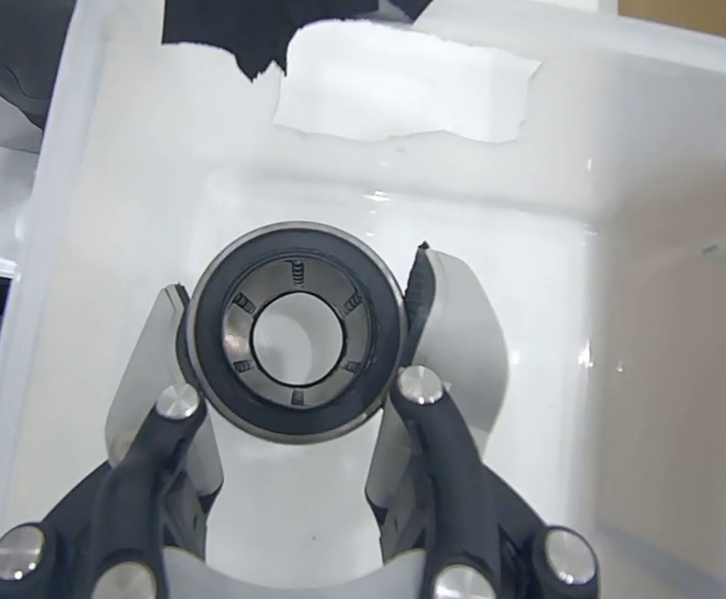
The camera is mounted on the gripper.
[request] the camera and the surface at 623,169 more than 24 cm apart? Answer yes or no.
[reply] no
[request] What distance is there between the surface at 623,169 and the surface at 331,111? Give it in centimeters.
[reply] 10.5 cm
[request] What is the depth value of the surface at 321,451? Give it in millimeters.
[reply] 182 mm
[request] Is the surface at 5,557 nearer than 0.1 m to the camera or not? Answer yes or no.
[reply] yes
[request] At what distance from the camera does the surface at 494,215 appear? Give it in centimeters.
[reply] 20.3 cm
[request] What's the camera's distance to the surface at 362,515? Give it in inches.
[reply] 7.1 in
